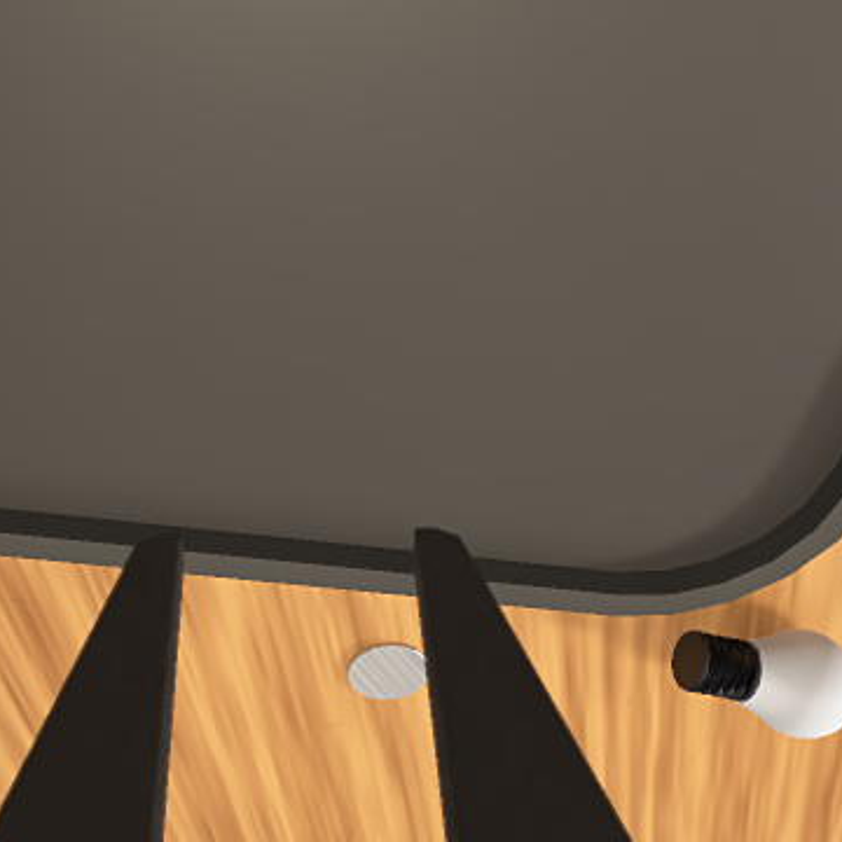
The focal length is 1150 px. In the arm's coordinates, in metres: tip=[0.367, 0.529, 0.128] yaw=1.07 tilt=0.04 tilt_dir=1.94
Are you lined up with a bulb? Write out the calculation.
Bulb: pixel (775, 677)
Going straight down, the gripper lands at: (273, 88)
Offset right in the picture ≈ 0.129 m
Offset up in the picture ≈ -0.159 m
Picture right, in the arm's axes = (cos(yaw), sin(yaw)) = (cos(1.07), sin(1.07)) = (0.480, 0.877)
Picture up, in the arm's axes = (-sin(yaw), cos(yaw)) = (-0.877, 0.480)
Move = offset right × picture right + offset up × picture up = 0.129 × (0.480, 0.877) + (-0.159) × (-0.877, 0.480) = (0.201, 0.037) m
Goal = tip + move = (0.367, 0.529) + (0.201, 0.037) = (0.568, 0.566) m
Length of the move = √(0.201² + 0.037²) = 0.204 m
Lined up (within 0.02 m)? 0.204 ≥ 0.02, so no
